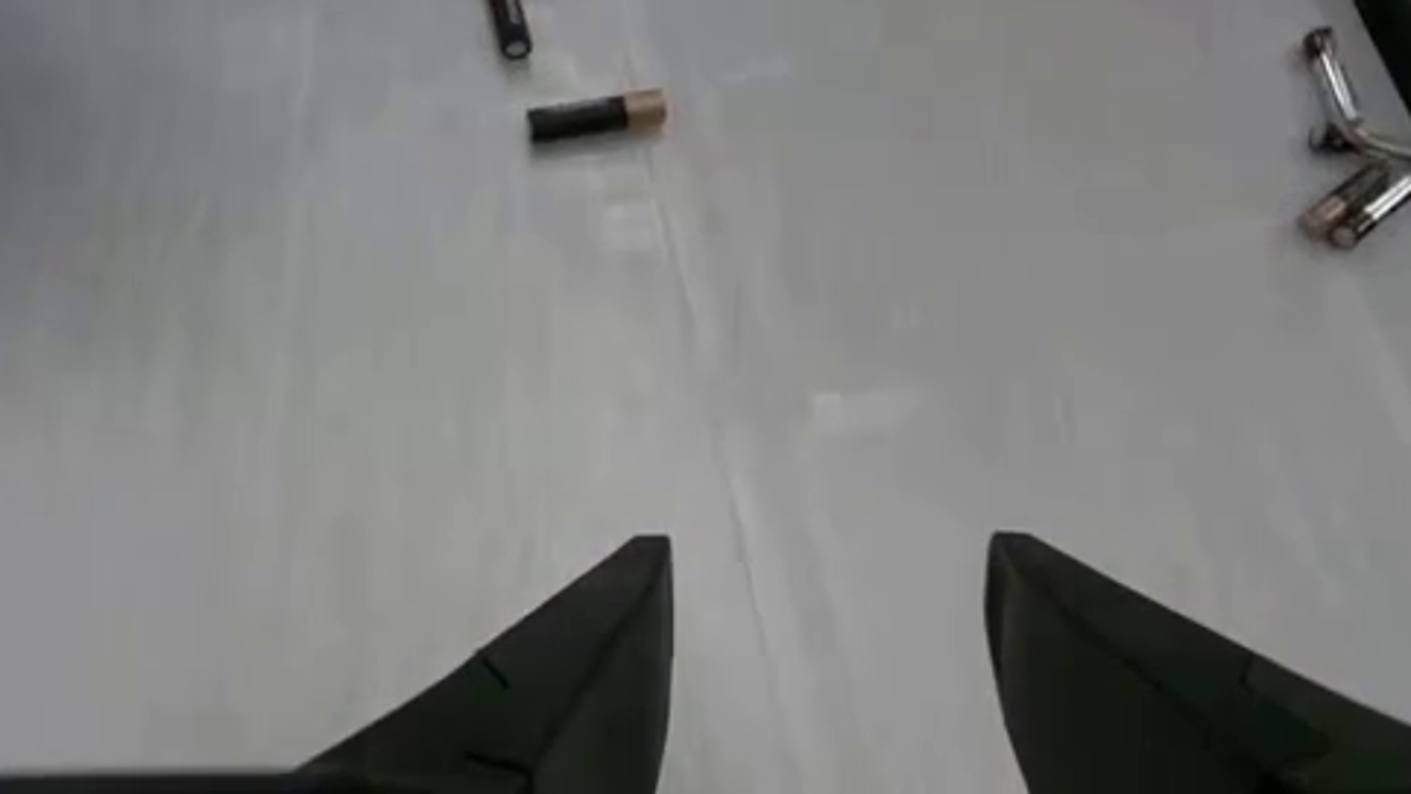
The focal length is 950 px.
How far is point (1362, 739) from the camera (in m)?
0.062
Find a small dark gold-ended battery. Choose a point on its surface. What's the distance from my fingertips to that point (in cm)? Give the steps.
Where the fingertips would meet: at (834, 595), depth ≈ 10.9 cm
Small dark gold-ended battery: at (633, 112), depth ≈ 30.2 cm
Ahead = object depth − fingertip depth = 30.2 − 10.9 = 19.3 cm
Right of the fingertips ≈ -4.5 cm
Down from the fingertips ≈ -12.0 cm
Total distance = √(ahead² + right² + down²) = √(19.3² + (-4.5)² + (-12.0)²) = 23.2 cm
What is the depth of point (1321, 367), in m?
0.326
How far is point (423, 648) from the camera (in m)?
0.238
